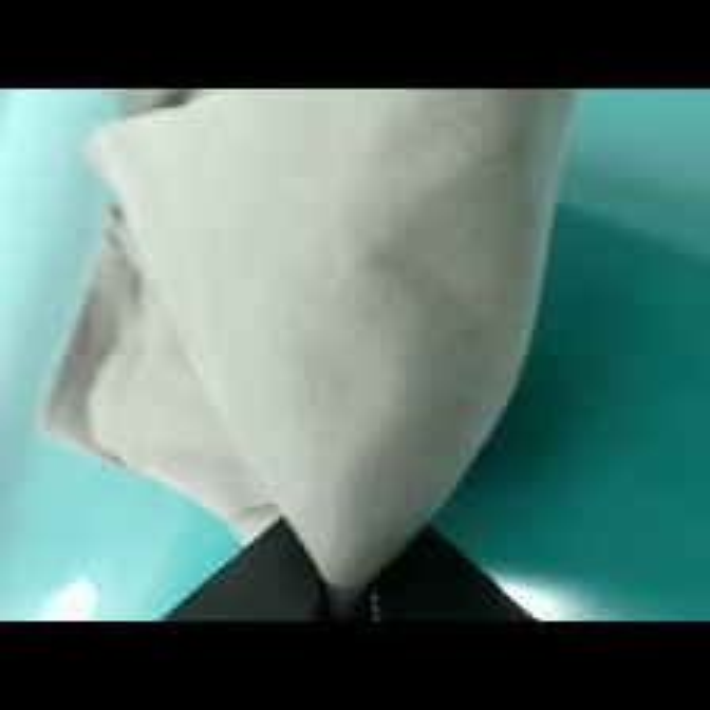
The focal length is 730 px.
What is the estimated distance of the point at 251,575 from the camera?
0.383ft

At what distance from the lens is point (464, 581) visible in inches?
4.49

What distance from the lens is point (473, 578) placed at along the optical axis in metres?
0.113

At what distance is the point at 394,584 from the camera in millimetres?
115

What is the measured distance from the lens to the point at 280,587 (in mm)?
112

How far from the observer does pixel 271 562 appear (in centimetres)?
12.1

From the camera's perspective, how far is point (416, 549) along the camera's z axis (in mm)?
124

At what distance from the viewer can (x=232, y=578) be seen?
117 mm
